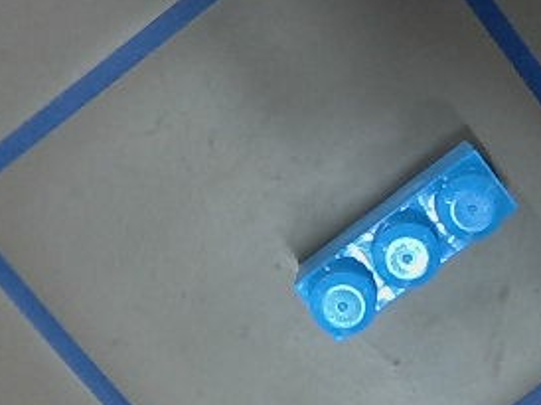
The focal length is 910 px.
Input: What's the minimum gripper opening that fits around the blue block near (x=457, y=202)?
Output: 3.8 centimeters
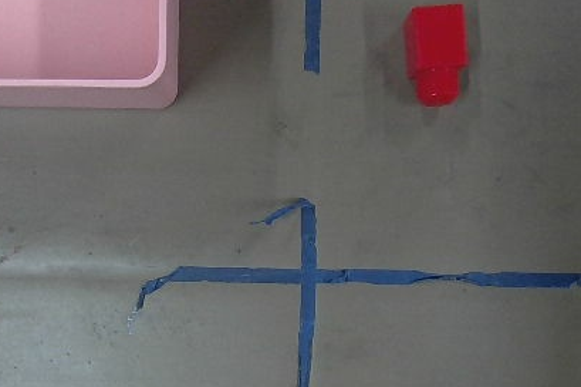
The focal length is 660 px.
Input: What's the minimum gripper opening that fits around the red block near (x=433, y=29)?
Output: 3.6 centimeters
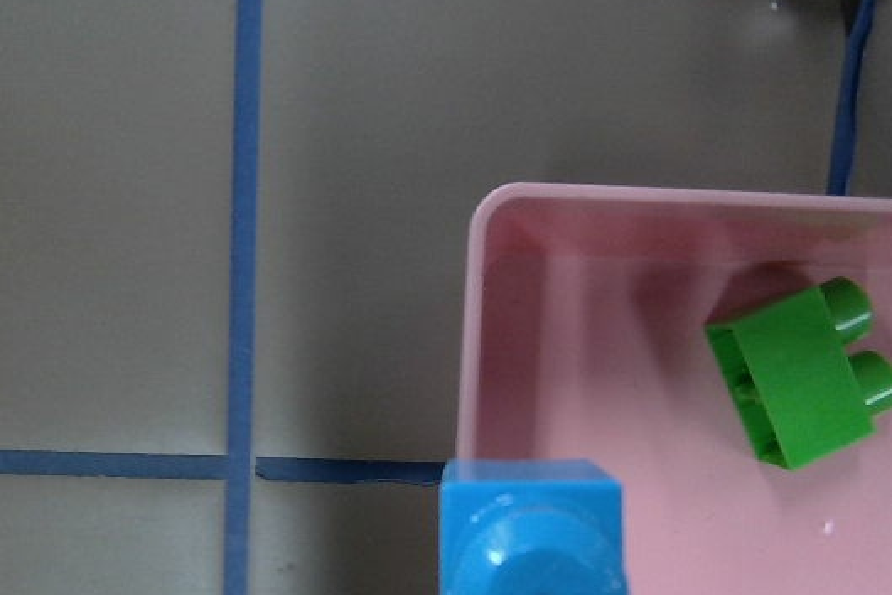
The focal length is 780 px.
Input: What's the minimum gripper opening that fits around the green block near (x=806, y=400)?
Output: 5.3 centimeters
